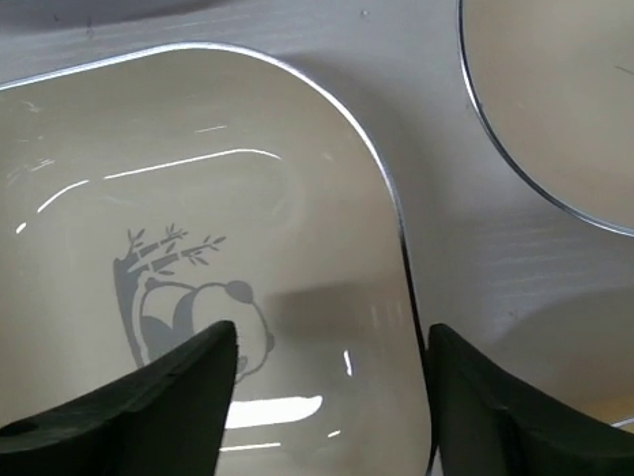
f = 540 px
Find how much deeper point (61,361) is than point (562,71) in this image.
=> Roughly 4 centimeters
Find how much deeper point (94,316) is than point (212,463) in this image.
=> Roughly 5 centimeters
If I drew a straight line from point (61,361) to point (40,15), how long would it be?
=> Roughly 11 centimeters
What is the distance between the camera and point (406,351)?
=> Roughly 16 centimeters
